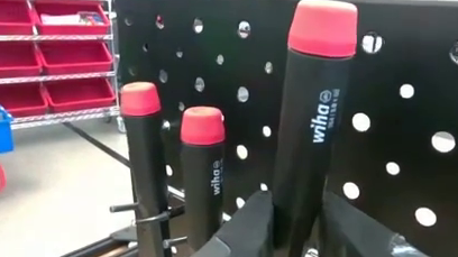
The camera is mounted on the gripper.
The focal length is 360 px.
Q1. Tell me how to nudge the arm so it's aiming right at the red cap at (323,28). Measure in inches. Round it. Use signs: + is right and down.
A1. +0, -2

